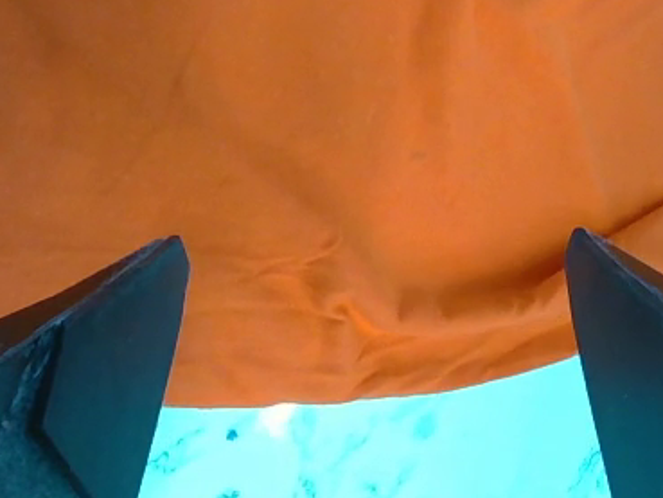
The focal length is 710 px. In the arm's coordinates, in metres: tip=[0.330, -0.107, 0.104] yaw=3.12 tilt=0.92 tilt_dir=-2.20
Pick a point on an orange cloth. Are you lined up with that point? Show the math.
Orange cloth: pixel (363, 11)
Spot straight below the gripper: (199, 186)
Offset right in the image ~ 0.062 m
Offset up in the image ~ 0.055 m
Image right, in the arm's axes = (cos(yaw), sin(yaw)) = (cos(3.12), sin(3.12)) = (-1.000, 0.022)
Image up, in the arm's axes = (-sin(yaw), cos(yaw)) = (-0.022, -1.000)
Move = offset right * image right + offset up * image up = 0.062 * (-1.000, 0.022) + 0.055 * (-0.022, -1.000) = (-0.063, -0.054) m
Goal = tip + move = (0.330, -0.107) + (-0.063, -0.054) = (0.267, -0.161) m
Length of the move = sqrt((-0.063)**2 + (-0.054)**2) = 0.083 m
Lined up (within 0.02 m)? 0.083 >= 0.02, so no
